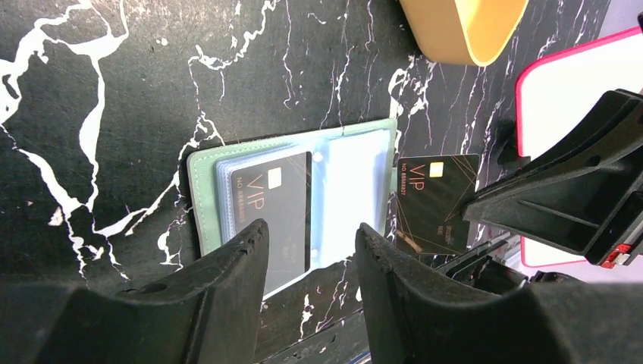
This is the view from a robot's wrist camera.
Q: depth of the point at (213, 212)
A rough figure will do. Don't use digits.
A: Sixteen centimetres
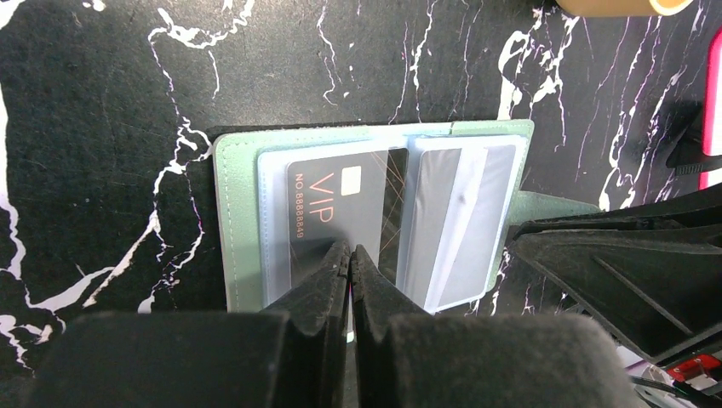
Q: depth of the point at (91, 199)
A rough figure will do. Don't use digits.
A: Ten centimetres
